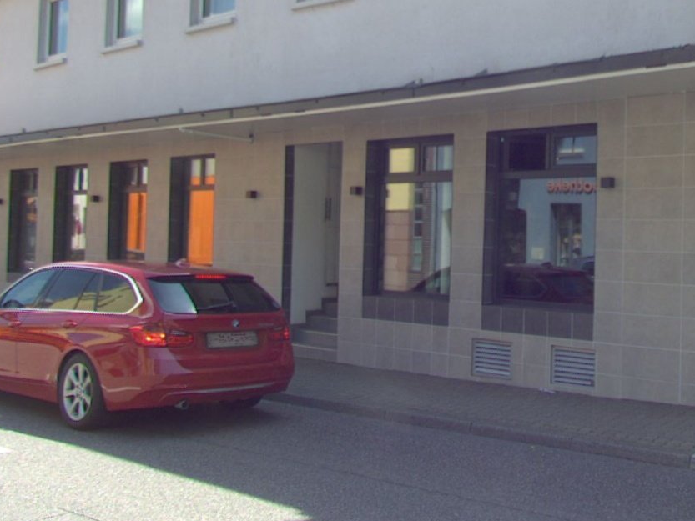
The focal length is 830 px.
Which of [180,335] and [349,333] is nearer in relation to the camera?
[180,335]

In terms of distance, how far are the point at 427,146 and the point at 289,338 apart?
3646 mm

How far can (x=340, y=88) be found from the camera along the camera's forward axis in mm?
10819

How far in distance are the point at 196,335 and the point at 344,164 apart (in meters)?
5.99

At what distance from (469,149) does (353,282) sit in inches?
92.9

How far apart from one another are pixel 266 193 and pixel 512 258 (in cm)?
387

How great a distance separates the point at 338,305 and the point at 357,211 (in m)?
1.96

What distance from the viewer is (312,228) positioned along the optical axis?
39.2ft

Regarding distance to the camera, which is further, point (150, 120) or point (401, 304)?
point (150, 120)

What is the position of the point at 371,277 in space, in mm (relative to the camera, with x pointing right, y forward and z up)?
(328, 10529, -196)

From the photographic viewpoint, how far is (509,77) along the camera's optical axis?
24.1 feet

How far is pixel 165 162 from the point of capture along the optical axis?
13650mm

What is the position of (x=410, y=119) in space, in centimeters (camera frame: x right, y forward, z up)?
(77, 991, 165)

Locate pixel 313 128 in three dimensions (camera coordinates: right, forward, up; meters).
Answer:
(-0.43, 11.18, 1.71)

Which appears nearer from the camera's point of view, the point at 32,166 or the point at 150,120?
the point at 150,120

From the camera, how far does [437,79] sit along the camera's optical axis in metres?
9.63

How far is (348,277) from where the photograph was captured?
10659mm

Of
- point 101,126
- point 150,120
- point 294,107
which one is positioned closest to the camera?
point 294,107

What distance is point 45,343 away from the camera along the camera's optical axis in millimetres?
7868

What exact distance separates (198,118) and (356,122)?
2023 mm

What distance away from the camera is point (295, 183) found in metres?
11.7

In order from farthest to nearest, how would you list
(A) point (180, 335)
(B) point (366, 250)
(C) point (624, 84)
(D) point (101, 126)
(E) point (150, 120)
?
(D) point (101, 126)
(E) point (150, 120)
(B) point (366, 250)
(C) point (624, 84)
(A) point (180, 335)

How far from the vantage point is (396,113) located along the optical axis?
390 inches
